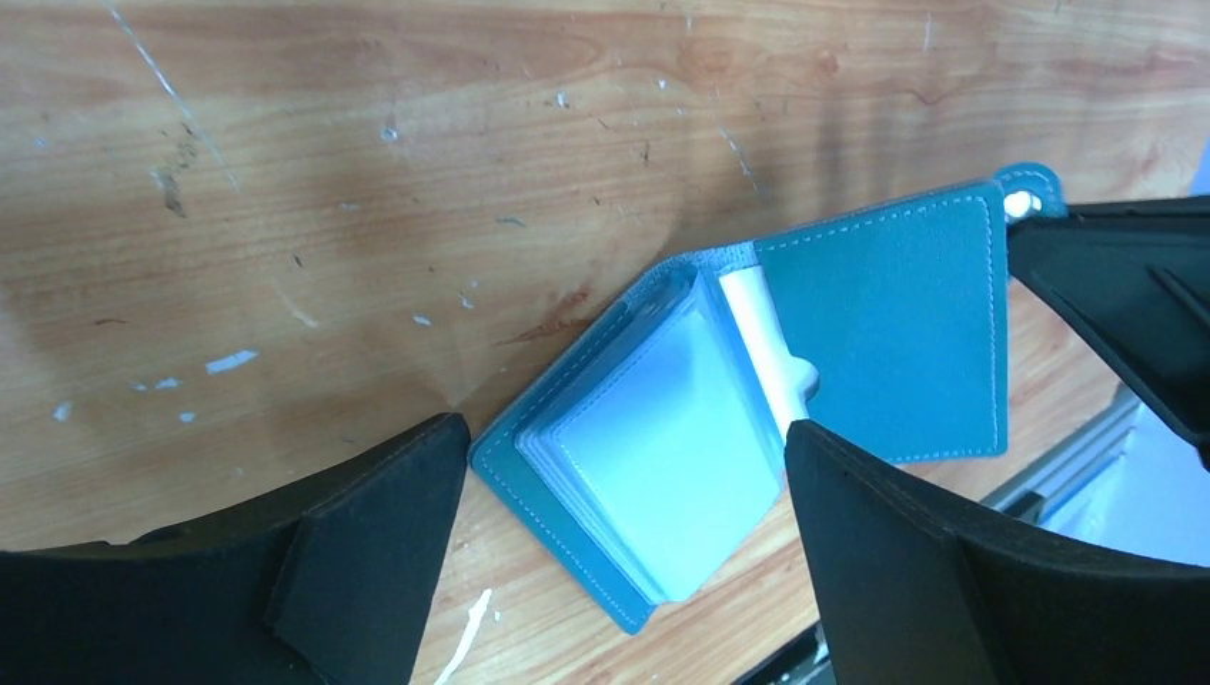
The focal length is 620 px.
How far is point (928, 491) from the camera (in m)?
0.098
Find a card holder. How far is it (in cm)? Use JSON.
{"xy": [842, 313], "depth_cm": 17.6}
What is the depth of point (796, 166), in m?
0.192
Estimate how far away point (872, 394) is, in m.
0.192
